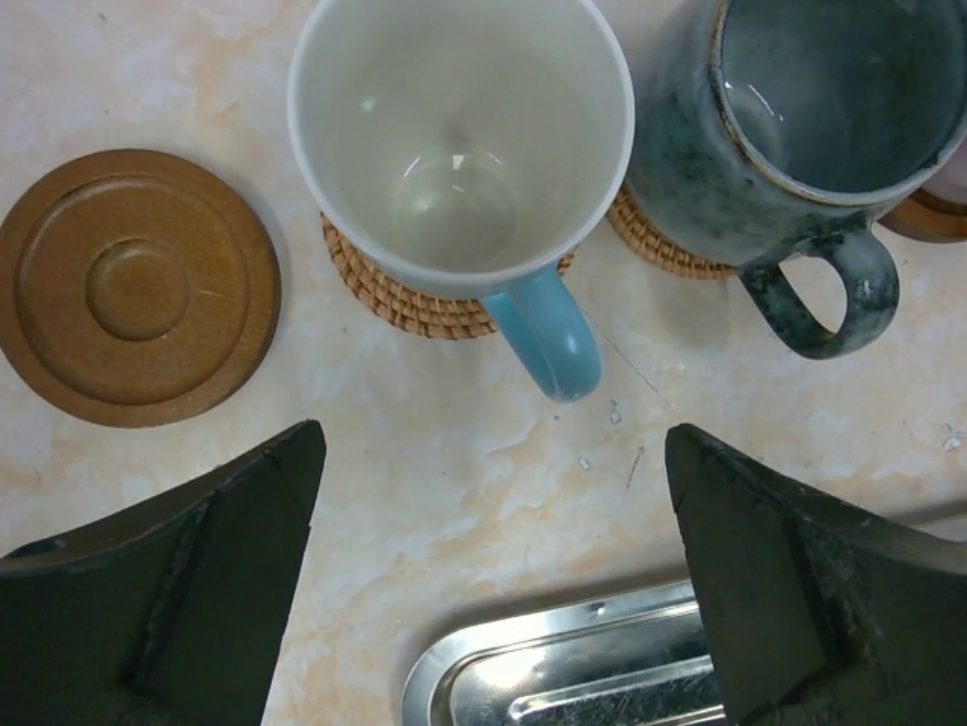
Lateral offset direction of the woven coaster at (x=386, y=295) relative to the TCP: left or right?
left

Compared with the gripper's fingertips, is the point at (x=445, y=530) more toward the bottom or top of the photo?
bottom

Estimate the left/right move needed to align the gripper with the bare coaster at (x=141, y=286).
left: 0.141 meters

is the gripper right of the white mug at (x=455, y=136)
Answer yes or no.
yes

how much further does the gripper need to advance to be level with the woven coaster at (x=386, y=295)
0.094 meters

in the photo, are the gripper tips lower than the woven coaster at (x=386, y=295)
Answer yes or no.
yes

